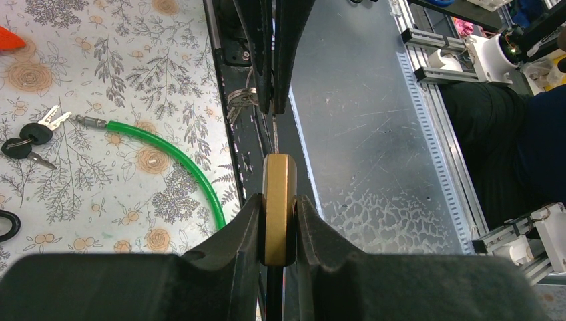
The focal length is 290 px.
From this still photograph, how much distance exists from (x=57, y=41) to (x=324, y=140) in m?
0.417

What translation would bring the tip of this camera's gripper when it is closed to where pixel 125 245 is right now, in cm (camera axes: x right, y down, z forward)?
(-18.9, 8.0, 19.3)

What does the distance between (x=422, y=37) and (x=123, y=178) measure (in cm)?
76.5

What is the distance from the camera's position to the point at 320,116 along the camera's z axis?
53.7 centimetres

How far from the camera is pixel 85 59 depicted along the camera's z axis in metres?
0.381

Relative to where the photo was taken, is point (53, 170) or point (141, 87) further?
point (141, 87)

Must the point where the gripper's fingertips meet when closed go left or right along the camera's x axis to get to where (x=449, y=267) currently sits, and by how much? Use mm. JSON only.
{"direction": "right", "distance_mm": 21}

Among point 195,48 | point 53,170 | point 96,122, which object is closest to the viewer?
point 53,170

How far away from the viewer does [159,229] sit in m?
0.364

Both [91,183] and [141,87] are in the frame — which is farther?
[141,87]

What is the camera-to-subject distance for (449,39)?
805 millimetres

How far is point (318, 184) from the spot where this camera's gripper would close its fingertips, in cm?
34.7

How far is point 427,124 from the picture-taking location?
686 mm

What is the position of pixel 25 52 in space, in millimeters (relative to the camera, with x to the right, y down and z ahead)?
(-320, -137, 351)

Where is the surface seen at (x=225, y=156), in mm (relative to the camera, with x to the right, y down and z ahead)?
(-88, -11, 433)

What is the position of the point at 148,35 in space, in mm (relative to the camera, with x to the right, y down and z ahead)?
(-206, -194, 431)

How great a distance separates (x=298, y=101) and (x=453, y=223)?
435mm

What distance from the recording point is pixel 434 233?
0.589m

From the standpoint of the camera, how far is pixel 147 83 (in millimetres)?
409

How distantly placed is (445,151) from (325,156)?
1.183ft

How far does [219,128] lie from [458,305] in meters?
0.433

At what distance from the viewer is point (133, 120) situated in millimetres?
386

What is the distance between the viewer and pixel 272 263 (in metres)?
0.111

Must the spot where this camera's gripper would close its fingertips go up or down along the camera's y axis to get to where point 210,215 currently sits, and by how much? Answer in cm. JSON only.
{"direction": "down", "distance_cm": 5.3}

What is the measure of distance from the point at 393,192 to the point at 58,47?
585 mm

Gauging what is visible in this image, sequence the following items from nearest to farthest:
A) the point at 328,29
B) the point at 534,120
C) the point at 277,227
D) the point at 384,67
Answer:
the point at 277,227
the point at 328,29
the point at 384,67
the point at 534,120

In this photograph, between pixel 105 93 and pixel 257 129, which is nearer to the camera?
pixel 105 93
